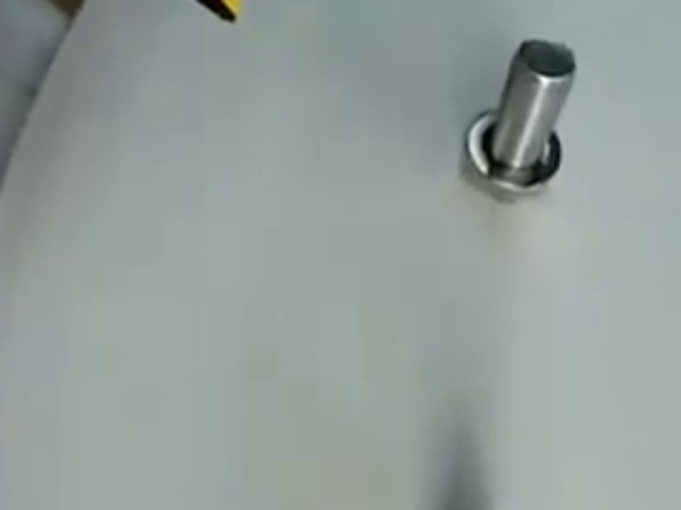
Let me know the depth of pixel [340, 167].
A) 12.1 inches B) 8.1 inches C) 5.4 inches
B)

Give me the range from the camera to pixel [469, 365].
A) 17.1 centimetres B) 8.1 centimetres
A)

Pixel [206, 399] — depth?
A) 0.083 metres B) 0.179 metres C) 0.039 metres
B)

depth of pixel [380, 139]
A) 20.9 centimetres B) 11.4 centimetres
A)

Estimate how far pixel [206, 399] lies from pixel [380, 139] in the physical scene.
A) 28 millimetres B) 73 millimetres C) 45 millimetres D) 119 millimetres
D)

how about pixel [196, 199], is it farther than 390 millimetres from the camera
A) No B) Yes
A)

